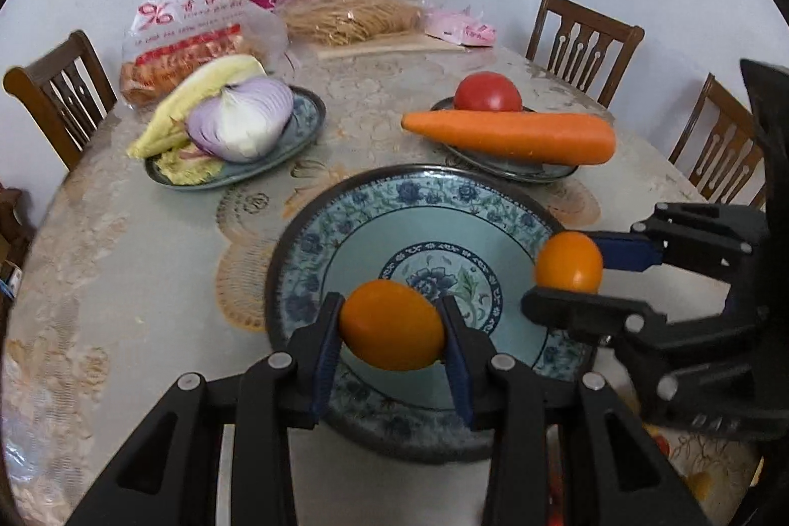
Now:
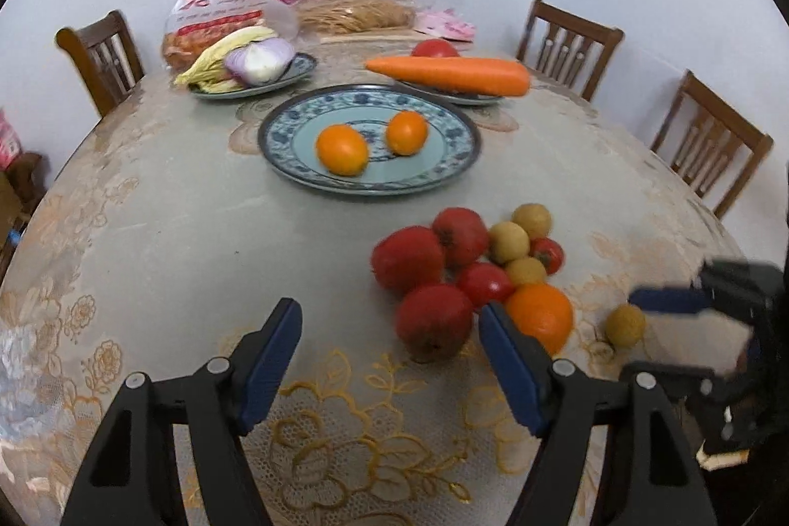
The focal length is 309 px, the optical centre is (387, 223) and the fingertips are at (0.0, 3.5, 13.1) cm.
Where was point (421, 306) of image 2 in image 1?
out of view
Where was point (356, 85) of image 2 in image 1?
[397, 169]
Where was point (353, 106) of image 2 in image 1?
[398, 210]
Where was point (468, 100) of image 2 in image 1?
[540, 175]
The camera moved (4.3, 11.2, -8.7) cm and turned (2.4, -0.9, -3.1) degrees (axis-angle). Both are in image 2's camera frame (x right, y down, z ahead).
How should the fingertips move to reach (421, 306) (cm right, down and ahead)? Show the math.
In image 1: out of view, so can't triangulate
Depth by eye ≈ 11.4 cm
Right of the camera = (x − centre x) × depth ÷ focal length = (421 − 387) × 11.4 ÷ 309 = 1.3 cm
Down from the camera = (y − centre y) × depth ÷ focal length = (306 − 223) × 11.4 ÷ 309 = 3.1 cm
Offset = (right, down, depth) − fingertips = (1.3, 3.1, 11.4) − (0.0, 3.5, 13.1) = (1.3, -0.4, -1.7) cm
Between the fingers? yes
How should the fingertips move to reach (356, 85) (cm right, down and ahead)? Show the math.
In image 1: (397, 169)
Lens distortion: too large to triangulate
Depth by eye ≈ 29.2 cm
Right of the camera ≈ -3.2 cm
Down from the camera ≈ -14.1 cm
Offset = (right, down, depth) − fingertips = (-3.2, -14.1, 29.2) − (0.0, 3.5, 13.1) = (-3.2, -17.6, 16.1) cm
Between the fingers? no
